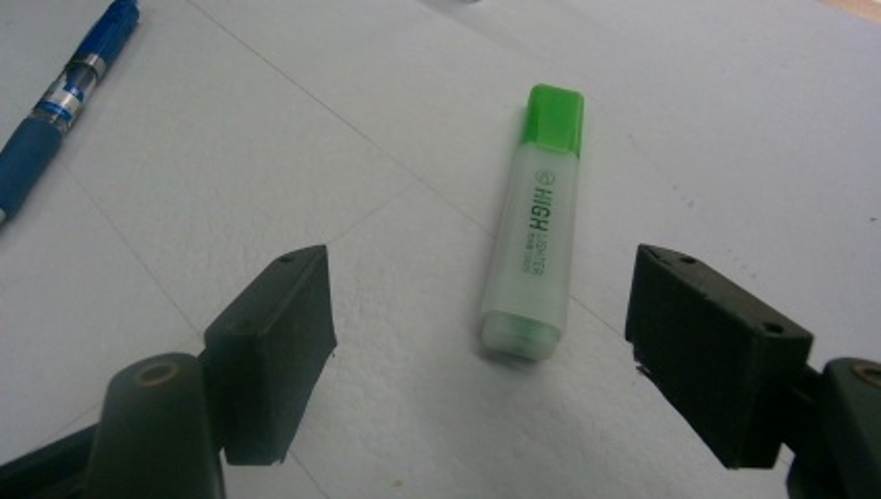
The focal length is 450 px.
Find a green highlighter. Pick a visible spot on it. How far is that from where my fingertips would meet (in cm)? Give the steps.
Where the fingertips would meet: pixel (475, 275), depth ≈ 11.2 cm
Green highlighter: pixel (535, 227), depth ≈ 14.9 cm
Ahead = object depth − fingertip depth = 14.9 − 11.2 = 3.7 cm
Right of the fingertips ≈ 2.3 cm
Down from the fingertips ≈ -1.3 cm
Distance = √(ahead² + right² + down²) = √(3.7² + 2.3² + (-1.3)²) = 4.5 cm
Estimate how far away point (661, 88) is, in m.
0.22
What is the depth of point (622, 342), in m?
0.14
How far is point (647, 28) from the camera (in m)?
0.25
